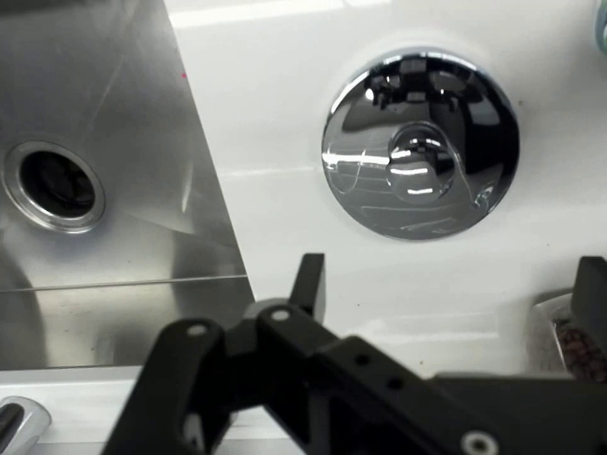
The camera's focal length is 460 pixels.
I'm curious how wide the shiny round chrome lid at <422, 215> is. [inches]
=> 4.8
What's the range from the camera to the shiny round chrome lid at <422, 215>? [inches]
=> 12.4
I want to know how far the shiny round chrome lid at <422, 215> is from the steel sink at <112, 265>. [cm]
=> 47.0
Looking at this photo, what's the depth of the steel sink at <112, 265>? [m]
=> 0.605
